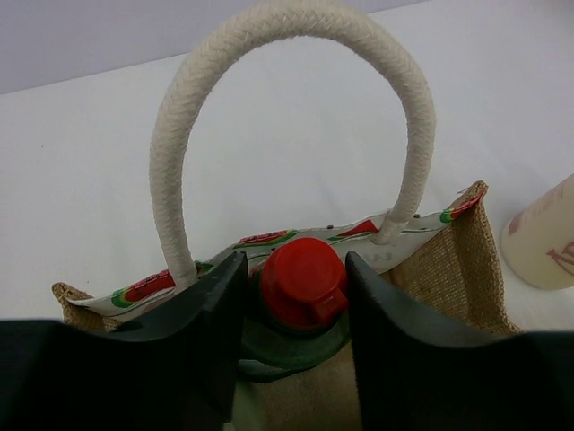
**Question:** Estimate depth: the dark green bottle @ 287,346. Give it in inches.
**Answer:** 5.5

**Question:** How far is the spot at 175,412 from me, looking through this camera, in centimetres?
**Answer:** 6.9

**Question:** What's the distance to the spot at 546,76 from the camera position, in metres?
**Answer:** 0.444

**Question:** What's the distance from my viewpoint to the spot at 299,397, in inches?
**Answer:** 10.8

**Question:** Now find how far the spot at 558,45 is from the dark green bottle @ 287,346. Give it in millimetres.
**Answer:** 568

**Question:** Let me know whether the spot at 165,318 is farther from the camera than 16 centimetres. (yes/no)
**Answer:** No.

